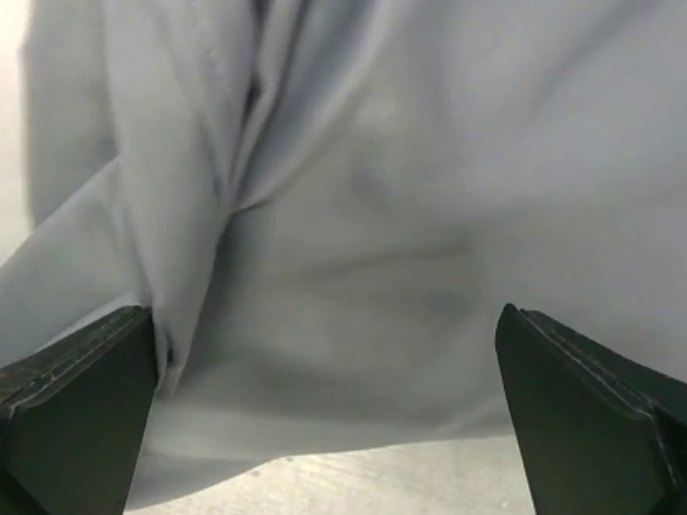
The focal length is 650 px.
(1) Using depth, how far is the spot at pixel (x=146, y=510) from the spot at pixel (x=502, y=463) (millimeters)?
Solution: They're about 192 millimeters apart.
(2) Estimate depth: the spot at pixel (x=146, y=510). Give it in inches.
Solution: 14 inches, roughly.
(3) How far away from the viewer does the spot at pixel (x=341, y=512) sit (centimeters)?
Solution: 35 centimeters or so.
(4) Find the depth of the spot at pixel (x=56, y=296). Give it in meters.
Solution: Approximately 0.17 meters.
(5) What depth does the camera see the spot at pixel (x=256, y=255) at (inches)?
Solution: It's 7 inches away.
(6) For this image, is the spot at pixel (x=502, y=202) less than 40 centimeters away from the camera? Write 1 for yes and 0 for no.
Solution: 1
